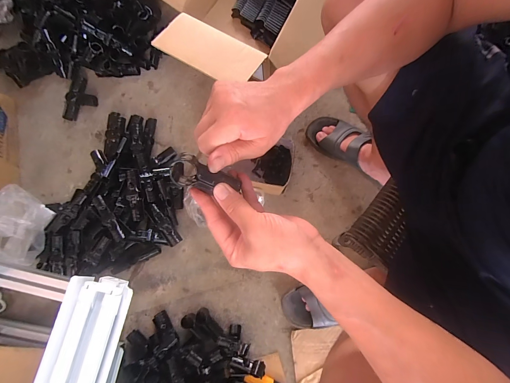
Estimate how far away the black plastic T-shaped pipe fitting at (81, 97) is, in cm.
77.5
